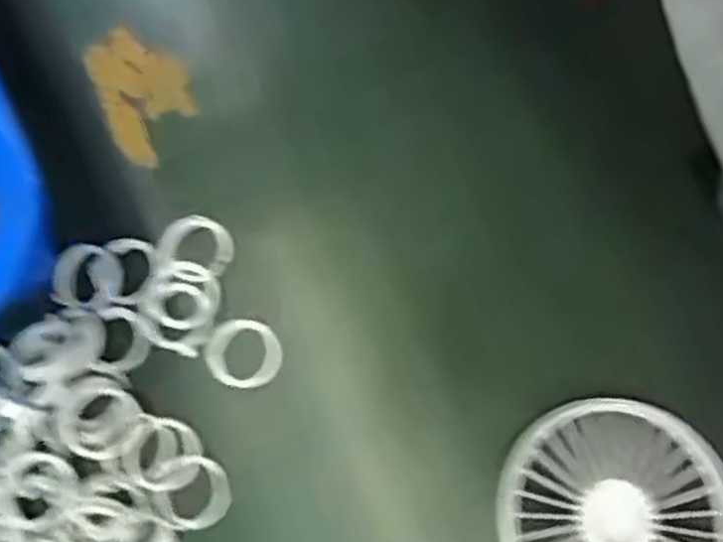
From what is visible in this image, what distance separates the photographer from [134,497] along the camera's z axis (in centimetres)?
31.1

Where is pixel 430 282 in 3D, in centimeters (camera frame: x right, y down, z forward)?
(5.5, 0.8, 62.3)

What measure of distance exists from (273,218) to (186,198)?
0.219 ft

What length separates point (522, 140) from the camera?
59.2 cm

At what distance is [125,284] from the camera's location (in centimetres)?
33.0

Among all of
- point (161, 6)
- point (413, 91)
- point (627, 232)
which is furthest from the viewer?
point (627, 232)

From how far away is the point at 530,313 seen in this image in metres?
0.63

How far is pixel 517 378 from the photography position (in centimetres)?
63.2

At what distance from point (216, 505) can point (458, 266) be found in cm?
34.6

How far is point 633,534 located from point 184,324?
19.2cm

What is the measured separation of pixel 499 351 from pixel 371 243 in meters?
0.14

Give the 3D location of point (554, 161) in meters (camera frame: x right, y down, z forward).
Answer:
(0.151, -0.086, 0.601)

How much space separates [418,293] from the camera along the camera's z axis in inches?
24.53

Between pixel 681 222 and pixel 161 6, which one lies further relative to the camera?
pixel 681 222

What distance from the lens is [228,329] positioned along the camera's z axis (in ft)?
1.07

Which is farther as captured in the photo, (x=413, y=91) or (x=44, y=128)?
(x=413, y=91)

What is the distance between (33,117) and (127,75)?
0.462 feet

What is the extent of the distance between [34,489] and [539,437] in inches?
7.56

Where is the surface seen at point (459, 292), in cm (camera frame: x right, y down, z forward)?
(7.8, 1.6, 62.7)

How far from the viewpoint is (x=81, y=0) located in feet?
1.40

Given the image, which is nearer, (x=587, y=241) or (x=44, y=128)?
(x=44, y=128)

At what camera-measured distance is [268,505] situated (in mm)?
599

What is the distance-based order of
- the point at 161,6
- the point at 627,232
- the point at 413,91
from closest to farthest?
the point at 161,6 → the point at 413,91 → the point at 627,232
